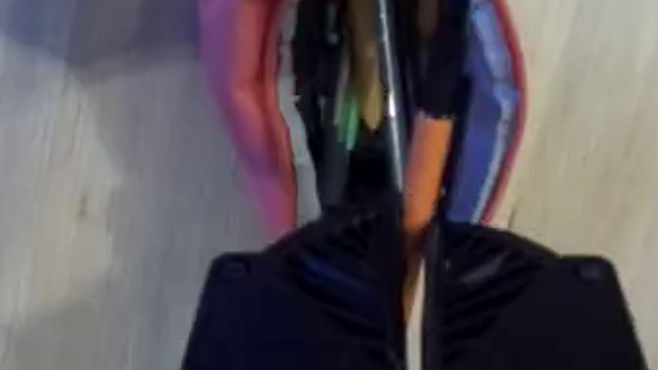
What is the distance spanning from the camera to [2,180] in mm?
312

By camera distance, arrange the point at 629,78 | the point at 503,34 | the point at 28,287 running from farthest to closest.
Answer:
the point at 629,78 → the point at 28,287 → the point at 503,34

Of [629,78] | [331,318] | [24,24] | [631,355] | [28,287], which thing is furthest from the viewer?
[629,78]

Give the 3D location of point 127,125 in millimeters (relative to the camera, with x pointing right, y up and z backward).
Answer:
(-85, 26, -317)

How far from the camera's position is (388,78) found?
0.295 metres

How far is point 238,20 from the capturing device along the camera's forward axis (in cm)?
24.6

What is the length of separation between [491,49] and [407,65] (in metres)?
0.054

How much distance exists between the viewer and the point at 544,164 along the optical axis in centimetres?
37.3

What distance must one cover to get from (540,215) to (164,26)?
0.215 metres

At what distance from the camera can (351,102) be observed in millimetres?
300

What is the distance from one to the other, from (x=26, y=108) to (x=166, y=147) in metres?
0.057

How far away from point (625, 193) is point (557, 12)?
115 millimetres

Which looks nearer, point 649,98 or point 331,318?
point 331,318

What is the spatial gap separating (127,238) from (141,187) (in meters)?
0.024

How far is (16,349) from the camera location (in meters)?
0.334

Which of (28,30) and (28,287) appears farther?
(28,287)

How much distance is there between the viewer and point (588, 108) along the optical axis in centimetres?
37.0

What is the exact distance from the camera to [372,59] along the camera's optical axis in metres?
0.293

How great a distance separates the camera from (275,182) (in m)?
0.259

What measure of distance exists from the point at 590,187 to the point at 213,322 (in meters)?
0.286

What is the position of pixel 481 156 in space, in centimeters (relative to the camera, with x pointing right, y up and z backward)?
(5.8, 1.1, -26.6)

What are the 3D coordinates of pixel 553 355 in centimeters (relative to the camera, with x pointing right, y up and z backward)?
(4.4, -3.4, -13.8)
